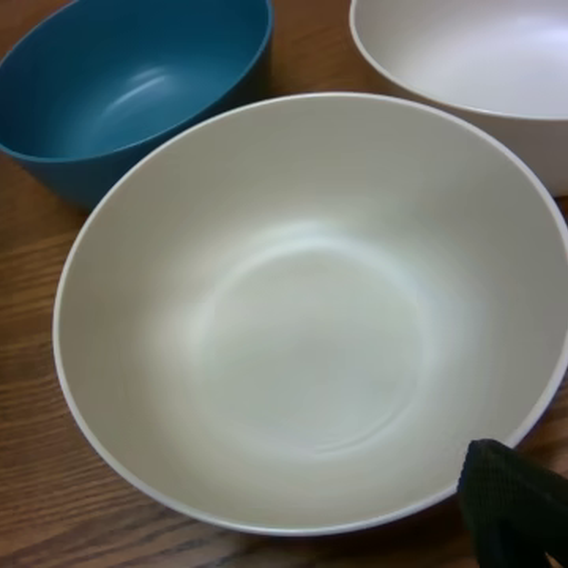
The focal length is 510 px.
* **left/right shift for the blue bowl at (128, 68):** 6 centimeters left
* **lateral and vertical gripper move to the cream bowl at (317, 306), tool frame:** 5 centimeters right and 4 centimeters down
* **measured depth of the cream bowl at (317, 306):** 23 centimeters
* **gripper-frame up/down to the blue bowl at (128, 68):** 6 centimeters up
